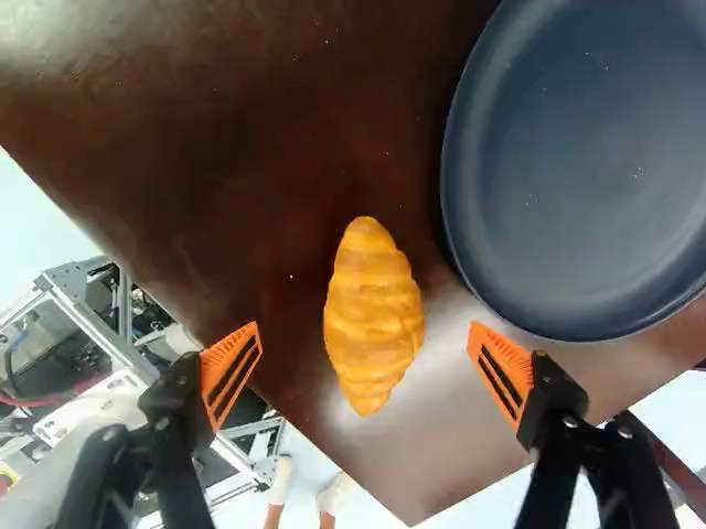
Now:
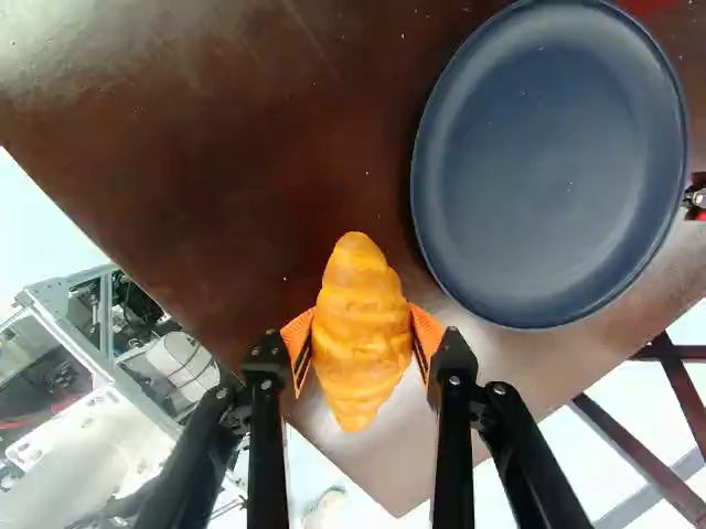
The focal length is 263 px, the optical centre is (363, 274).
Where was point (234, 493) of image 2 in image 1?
[248, 475]
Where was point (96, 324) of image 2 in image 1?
[115, 308]
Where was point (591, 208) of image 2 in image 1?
[661, 199]
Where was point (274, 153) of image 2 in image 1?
[277, 130]
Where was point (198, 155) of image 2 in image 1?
[191, 133]
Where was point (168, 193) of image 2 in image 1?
[160, 177]
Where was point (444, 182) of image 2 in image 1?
[481, 164]
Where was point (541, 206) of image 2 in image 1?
[599, 195]
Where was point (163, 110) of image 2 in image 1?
[151, 80]
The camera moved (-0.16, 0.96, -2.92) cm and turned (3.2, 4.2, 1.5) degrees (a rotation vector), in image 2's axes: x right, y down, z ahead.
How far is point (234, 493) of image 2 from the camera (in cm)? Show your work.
Match in image 1: (248, 475)
Lens distortion: small
Corrected for the turn = (248, 475) rotated by (-3.2, -4.2, -1.5) degrees = (224, 511)
Disparity in y = 511 − 493 = 18 px
Pixels from centre = 511 − 274 = 237 px
Depth = (focal length × move down − pixels from centre × move ahead) / disparity = (263 × 0.96 − 237 × (-2.92)) / 18 = (252.48 − (-692.04)) / 18 = 944.52 / 18 = 52.5 cm
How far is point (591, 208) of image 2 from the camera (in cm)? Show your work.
Match in image 1: (661, 199)
Lens distortion: too large to triangulate
Depth ≈ 23.8 cm
